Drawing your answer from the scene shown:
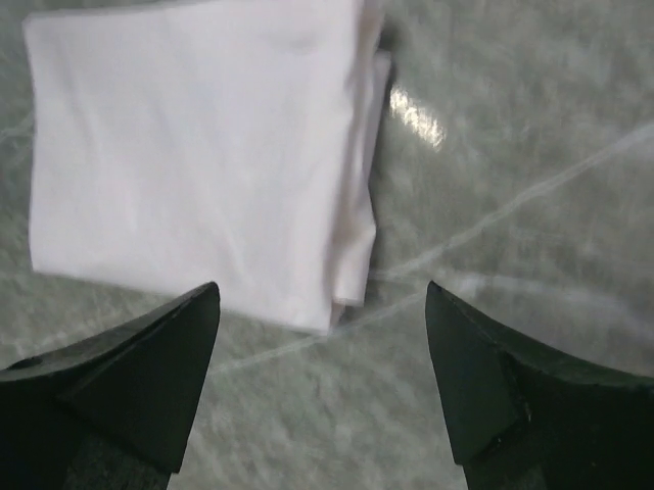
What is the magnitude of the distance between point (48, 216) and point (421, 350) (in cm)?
31.7

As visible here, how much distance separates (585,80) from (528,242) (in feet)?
0.300

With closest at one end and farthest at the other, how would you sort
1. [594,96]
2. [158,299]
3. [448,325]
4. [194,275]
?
[448,325] < [594,96] < [194,275] < [158,299]

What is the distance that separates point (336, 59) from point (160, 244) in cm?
17.4

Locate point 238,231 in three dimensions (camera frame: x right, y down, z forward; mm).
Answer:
(-64, -8, 267)

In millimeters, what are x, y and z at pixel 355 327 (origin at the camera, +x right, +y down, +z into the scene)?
(14, 58, 276)

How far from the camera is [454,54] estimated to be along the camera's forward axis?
9.24 inches

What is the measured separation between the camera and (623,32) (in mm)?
204

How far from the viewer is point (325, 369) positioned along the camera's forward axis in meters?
0.289

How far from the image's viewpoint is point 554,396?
0.061m

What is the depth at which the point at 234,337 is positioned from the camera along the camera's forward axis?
31.5 cm

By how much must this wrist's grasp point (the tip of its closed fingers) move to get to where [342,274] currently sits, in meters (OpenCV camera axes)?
(0.010, 0.001, 0.100)

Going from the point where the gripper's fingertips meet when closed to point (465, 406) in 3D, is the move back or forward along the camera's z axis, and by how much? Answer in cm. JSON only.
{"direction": "back", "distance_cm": 4.7}

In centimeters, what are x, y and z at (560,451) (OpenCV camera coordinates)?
(3.5, 3.2, 6.1)

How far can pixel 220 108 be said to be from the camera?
0.883 ft

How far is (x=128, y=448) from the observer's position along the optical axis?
0.280 ft

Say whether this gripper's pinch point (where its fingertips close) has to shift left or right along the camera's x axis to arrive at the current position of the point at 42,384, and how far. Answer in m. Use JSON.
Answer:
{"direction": "left", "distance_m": 0.040}

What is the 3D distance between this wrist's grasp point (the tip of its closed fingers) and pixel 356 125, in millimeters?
122

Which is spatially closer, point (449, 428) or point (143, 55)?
point (449, 428)

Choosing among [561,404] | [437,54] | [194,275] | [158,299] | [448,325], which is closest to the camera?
[561,404]

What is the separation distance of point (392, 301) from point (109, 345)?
198mm

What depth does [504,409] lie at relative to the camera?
0.079m

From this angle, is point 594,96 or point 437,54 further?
point 437,54

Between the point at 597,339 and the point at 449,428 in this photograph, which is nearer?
the point at 449,428

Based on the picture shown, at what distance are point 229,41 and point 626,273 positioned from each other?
0.277m

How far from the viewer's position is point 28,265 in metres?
0.398

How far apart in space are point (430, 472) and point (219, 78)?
301 millimetres
